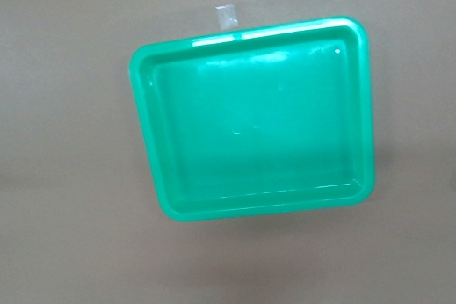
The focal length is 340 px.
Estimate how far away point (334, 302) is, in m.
0.601
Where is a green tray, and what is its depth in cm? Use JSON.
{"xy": [256, 120], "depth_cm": 51.2}
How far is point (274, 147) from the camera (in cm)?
52.2
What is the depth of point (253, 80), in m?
0.494
